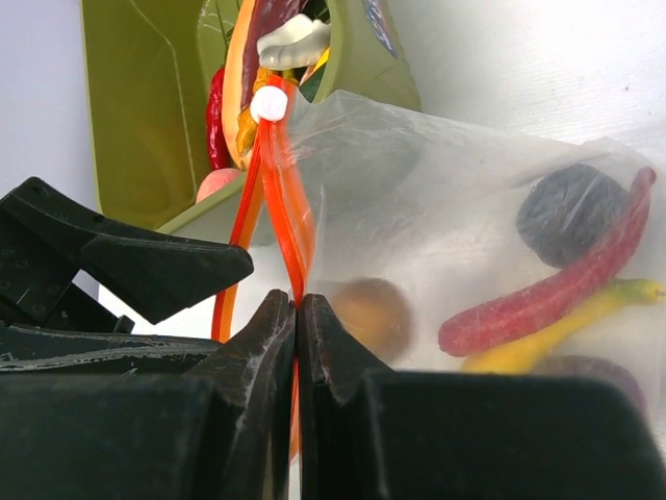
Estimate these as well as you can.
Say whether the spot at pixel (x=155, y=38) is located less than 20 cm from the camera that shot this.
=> no
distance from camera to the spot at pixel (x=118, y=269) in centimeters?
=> 22.0 cm
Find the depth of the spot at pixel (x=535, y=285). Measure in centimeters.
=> 33.3 cm
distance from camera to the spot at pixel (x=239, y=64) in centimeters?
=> 45.7 cm
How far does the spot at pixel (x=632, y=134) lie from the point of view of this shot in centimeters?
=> 30.8 cm
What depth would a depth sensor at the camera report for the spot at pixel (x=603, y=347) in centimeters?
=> 30.7 cm
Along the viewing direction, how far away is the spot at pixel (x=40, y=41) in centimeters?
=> 66.3 cm
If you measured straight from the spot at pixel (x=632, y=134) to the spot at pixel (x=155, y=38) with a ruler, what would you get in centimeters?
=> 48.7 cm
